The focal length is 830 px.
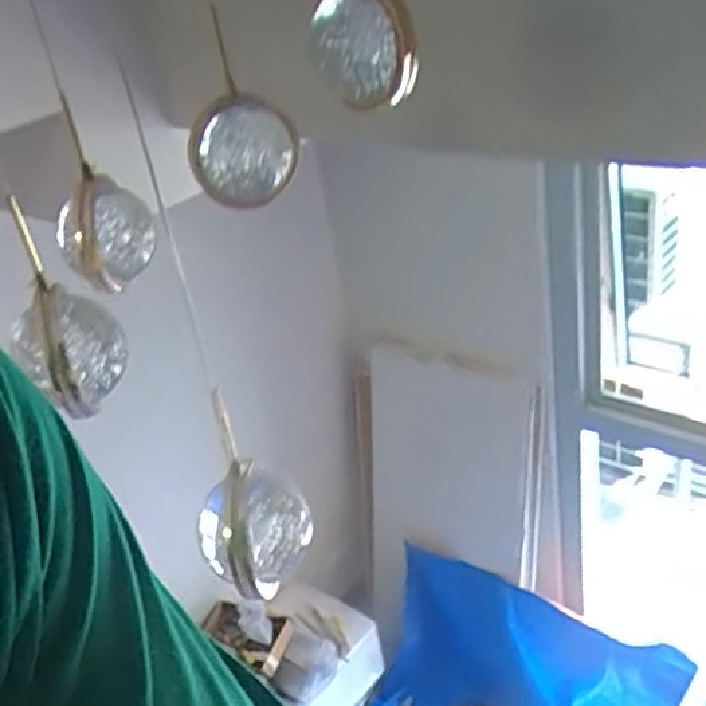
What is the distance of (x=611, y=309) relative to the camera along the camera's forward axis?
8.030ft

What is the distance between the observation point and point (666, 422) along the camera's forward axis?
2336mm

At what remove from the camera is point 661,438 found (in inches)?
95.46

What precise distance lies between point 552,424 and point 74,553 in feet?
7.797

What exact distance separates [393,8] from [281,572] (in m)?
0.479

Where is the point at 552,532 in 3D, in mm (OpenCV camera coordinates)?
(657, 590, 2740)

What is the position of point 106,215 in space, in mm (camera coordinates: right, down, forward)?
(-249, -139, 842)

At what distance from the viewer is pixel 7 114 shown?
62.5 cm

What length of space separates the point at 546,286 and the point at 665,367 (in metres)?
0.700

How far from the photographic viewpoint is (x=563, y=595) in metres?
2.795

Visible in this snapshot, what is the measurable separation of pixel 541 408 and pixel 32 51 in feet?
6.657

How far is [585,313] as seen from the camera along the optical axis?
2.169 meters

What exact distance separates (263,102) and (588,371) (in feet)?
5.444

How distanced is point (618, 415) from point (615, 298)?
338 millimetres

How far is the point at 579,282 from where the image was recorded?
80.73 inches

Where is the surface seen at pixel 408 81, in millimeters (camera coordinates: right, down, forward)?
(48, -232, 716)

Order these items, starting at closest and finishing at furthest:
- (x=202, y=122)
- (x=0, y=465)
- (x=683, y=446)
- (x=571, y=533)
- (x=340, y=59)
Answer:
1. (x=0, y=465)
2. (x=340, y=59)
3. (x=202, y=122)
4. (x=683, y=446)
5. (x=571, y=533)

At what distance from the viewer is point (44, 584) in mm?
242

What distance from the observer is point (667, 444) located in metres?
2.477

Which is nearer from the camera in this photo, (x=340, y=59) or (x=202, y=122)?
(x=340, y=59)

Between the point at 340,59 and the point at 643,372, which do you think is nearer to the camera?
the point at 340,59

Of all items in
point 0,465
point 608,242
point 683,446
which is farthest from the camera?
point 683,446

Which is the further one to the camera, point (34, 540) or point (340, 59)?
point (340, 59)
